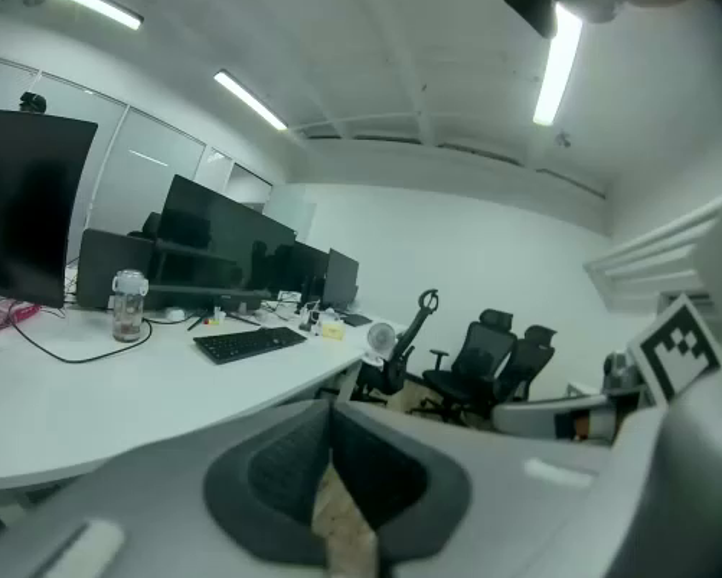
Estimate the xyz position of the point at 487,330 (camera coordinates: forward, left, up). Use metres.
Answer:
(2.030, -1.265, -0.404)

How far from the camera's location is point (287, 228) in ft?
3.143

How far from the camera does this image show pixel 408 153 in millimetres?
3216

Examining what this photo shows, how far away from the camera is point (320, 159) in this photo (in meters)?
3.681

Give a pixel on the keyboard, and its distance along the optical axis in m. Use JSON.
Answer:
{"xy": [248, 343], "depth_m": 0.607}

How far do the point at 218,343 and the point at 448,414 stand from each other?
2.065 m

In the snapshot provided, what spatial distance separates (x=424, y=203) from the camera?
9.845 feet

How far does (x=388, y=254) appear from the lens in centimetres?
302.8

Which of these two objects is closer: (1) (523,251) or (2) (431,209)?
(1) (523,251)

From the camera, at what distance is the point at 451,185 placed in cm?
294.2

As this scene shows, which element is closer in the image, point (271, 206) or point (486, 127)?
point (486, 127)

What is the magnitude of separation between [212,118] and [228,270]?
10.269ft

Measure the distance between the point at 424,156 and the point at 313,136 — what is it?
2.271 m

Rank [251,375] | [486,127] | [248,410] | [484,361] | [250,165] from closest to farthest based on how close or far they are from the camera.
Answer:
[248,410] → [251,375] → [484,361] → [486,127] → [250,165]

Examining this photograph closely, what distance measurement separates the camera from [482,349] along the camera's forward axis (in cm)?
198.9

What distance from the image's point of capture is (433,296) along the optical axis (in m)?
1.601

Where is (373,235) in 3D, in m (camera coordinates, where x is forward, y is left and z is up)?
(3.137, -0.197, 0.777)

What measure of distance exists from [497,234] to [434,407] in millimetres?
2253
